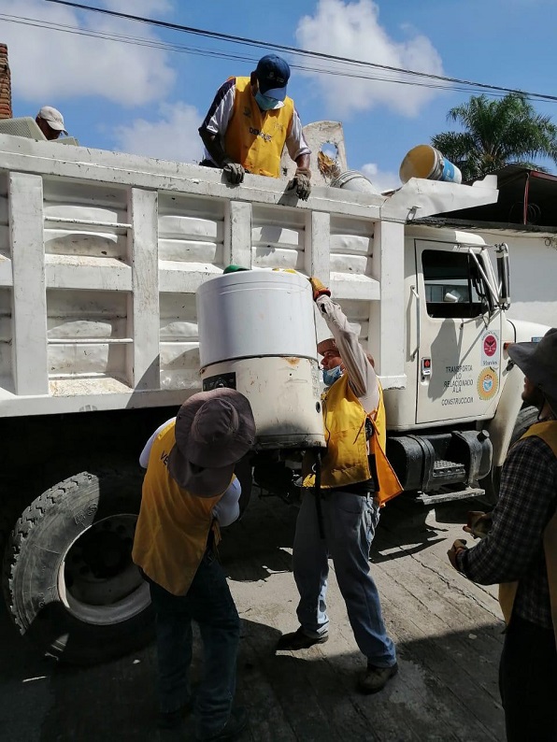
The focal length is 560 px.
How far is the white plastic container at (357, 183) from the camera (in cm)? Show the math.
Opposite edges: (330, 182), (379, 192)
Physical size ≈ 34.2 cm
Size in pixels = sqrt((379 - 330)^2 + (192 - 182)^2) = 50 px
Depth = focal length * physical size / size in pixels = 560 * 34.2 / 50 = 383.0 cm
